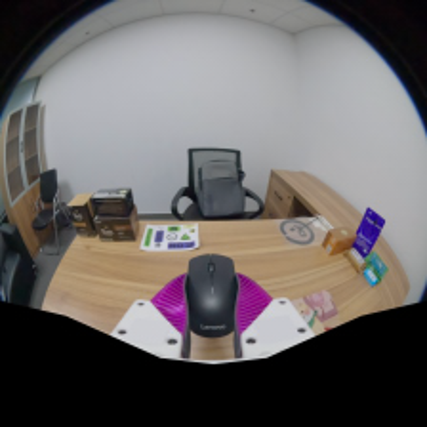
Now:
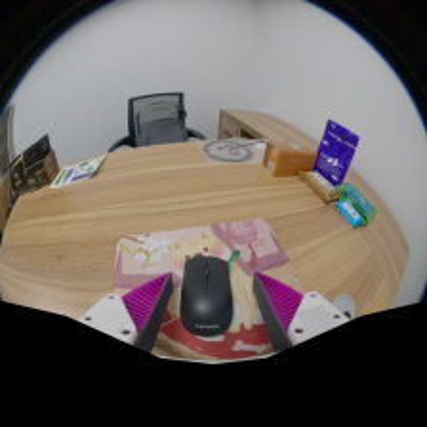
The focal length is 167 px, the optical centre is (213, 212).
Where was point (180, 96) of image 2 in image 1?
[237, 153]
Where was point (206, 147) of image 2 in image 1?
[282, 227]
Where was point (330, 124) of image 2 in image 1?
[368, 211]
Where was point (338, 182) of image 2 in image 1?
[367, 253]
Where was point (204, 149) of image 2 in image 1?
[282, 230]
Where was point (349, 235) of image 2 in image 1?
[369, 292]
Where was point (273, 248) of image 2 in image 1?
[331, 307]
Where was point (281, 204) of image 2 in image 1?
[334, 278]
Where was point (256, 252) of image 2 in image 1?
[324, 310]
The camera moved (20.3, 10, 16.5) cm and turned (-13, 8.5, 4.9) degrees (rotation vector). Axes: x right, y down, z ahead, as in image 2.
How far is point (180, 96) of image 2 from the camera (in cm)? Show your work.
Match in image 1: (237, 153)
Lens distortion: too large to triangulate
Depth by eye: about 98.6 cm
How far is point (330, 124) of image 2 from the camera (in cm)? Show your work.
Match in image 1: (368, 211)
Lens distortion: too large to triangulate
Depth by eye: about 35.7 cm
